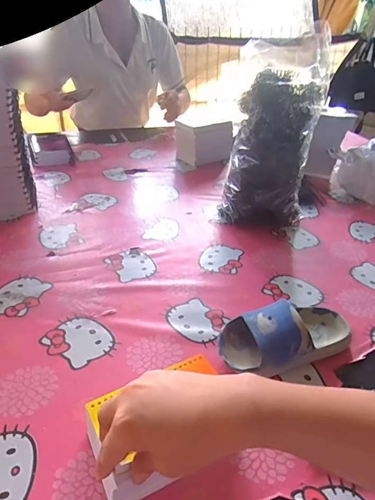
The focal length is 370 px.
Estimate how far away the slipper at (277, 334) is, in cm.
45.6
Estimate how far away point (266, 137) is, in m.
0.607
